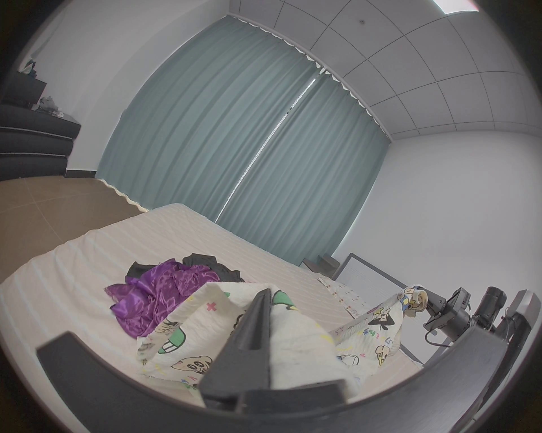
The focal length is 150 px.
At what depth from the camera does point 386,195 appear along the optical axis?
5.377 ft

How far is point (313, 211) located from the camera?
1811 millimetres

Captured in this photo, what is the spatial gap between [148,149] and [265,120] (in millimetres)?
1341

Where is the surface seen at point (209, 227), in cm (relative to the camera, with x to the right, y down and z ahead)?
(-47.1, 8.8, 108.5)

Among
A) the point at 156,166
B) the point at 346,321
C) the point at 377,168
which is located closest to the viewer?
the point at 346,321

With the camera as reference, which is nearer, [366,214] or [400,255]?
[400,255]

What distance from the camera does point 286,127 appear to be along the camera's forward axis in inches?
59.40

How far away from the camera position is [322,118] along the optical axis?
1574 mm

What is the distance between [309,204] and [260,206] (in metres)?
0.614

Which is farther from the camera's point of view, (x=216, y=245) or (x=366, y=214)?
(x=366, y=214)

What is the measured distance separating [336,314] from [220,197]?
1494 mm

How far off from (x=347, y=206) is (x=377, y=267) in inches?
36.41

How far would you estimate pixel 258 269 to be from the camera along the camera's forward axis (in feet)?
3.046

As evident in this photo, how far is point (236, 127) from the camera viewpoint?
139.8 centimetres

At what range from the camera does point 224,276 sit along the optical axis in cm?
49.3

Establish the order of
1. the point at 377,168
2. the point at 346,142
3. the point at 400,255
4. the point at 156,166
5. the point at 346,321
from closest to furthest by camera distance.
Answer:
1. the point at 346,321
2. the point at 400,255
3. the point at 156,166
4. the point at 346,142
5. the point at 377,168

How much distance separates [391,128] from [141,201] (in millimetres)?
3632

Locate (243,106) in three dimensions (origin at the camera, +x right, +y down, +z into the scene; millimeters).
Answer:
(-290, -1200, 1358)

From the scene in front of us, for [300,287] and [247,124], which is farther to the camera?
[247,124]

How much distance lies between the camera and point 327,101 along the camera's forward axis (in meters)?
1.541

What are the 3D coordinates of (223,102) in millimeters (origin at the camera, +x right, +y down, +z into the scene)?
(-507, -1239, 1302)

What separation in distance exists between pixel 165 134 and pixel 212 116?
54.4 centimetres

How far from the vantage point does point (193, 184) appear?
142.5 cm
